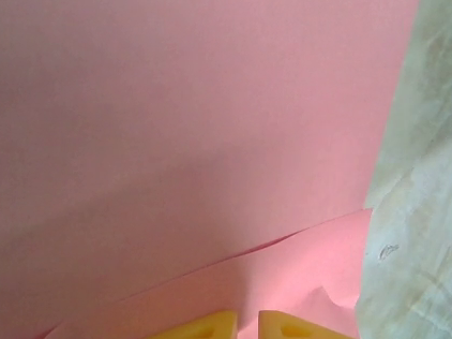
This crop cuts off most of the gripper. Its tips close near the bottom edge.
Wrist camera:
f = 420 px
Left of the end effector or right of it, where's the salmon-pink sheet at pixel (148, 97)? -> That's left.
